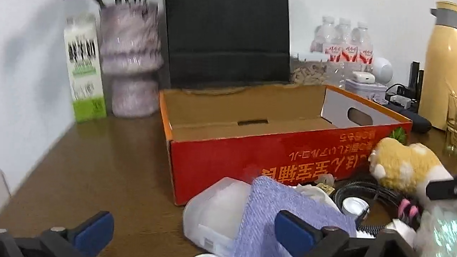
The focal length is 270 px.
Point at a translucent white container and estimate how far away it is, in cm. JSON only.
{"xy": [214, 215], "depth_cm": 19.0}
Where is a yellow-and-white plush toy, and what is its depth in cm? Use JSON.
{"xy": [407, 165], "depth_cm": 21.3}
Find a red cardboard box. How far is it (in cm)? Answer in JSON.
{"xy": [268, 155], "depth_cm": 25.2}
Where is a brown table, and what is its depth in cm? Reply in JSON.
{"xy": [111, 165], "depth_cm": 35.4}
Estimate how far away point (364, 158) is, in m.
0.278
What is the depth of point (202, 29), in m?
0.494
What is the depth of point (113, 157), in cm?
37.8
